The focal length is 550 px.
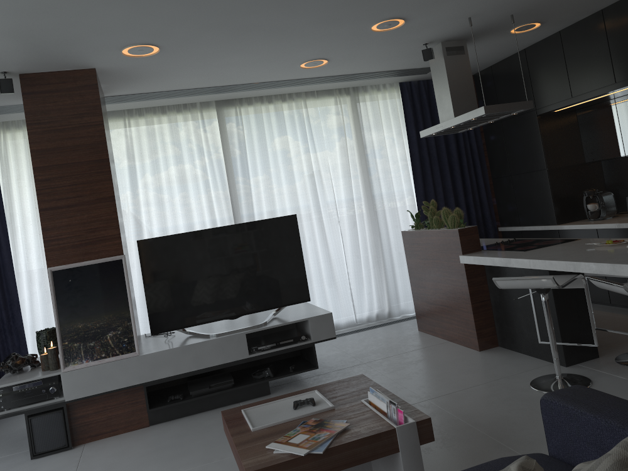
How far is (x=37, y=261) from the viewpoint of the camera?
5.17 metres

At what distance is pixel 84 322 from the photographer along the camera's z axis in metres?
3.84

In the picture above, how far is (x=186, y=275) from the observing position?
4.20 metres

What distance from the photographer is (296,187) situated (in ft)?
19.1

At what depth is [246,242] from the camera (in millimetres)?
4327

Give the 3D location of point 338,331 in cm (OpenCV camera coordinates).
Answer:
(26, 100, 596)

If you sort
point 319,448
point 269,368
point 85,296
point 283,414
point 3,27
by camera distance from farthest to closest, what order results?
point 269,368 → point 85,296 → point 3,27 → point 283,414 → point 319,448

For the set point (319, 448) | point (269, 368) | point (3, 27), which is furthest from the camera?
point (269, 368)

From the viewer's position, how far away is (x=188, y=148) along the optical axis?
5541 mm

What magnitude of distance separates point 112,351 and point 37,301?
176cm

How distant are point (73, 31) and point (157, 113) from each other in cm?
231

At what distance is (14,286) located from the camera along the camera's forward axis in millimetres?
5019

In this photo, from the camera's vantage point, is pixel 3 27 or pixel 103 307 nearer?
pixel 3 27

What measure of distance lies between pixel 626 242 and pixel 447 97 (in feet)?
6.23

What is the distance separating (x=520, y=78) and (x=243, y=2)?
3.51m

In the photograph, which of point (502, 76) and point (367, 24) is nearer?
point (367, 24)

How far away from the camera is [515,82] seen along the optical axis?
5630 mm

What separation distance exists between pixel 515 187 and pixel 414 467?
426 cm

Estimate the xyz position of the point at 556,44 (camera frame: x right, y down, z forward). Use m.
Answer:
(2.24, -1.77, 5.00)

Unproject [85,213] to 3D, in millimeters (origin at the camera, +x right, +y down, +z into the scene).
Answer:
(-1592, -157, 3862)

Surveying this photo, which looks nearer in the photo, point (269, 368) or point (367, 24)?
point (367, 24)

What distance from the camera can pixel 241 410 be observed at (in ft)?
9.63

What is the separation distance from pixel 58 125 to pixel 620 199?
514 centimetres
